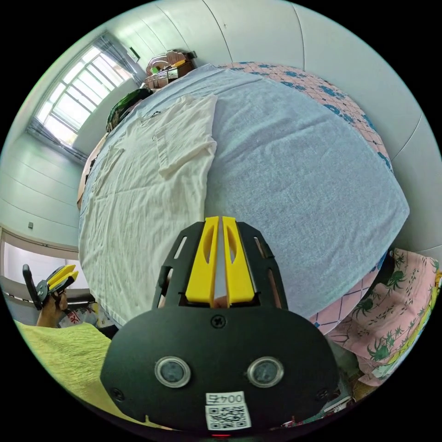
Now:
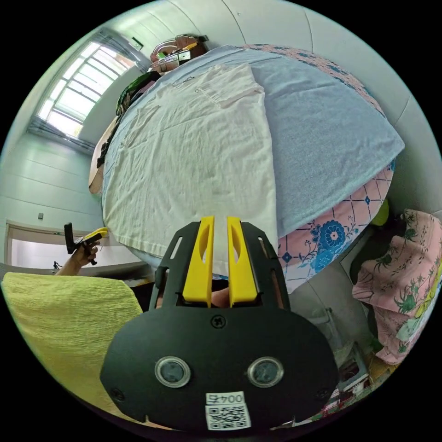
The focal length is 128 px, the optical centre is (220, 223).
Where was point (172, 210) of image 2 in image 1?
[122, 294]
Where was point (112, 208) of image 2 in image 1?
[84, 259]
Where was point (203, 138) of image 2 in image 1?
[141, 225]
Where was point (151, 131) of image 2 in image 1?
[111, 187]
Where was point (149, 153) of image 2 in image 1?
[107, 218]
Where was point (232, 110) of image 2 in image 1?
[169, 188]
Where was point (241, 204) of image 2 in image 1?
hidden
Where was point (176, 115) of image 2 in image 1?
[129, 174]
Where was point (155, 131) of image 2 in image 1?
[112, 190]
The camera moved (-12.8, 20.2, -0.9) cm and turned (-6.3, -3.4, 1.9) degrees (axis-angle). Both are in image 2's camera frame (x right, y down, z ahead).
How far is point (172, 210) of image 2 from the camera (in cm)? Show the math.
Match in image 1: (122, 294)
Lens distortion: too large to triangulate
Depth ≈ 30.4 cm
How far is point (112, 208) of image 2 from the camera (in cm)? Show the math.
Match in image 1: (84, 259)
Lens distortion: too large to triangulate
Depth ≈ 43.2 cm
